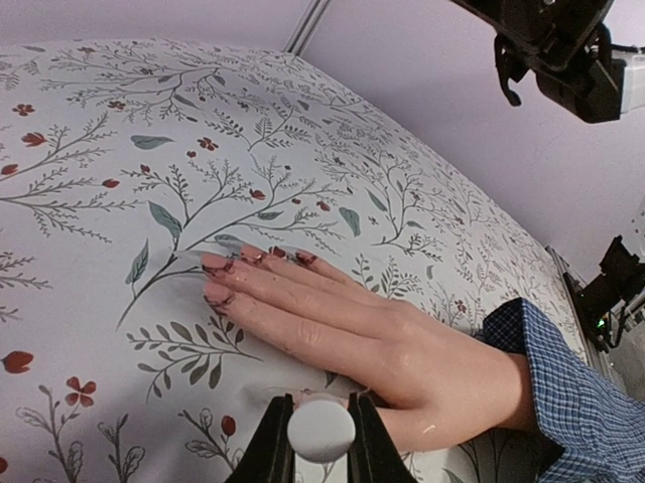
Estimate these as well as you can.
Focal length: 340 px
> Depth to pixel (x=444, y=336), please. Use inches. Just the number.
6.5
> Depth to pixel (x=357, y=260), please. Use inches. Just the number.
9.2
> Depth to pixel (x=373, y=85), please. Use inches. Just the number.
27.1
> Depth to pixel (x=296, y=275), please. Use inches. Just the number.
6.6
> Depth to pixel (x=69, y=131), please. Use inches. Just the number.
6.8
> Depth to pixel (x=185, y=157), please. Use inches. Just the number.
8.6
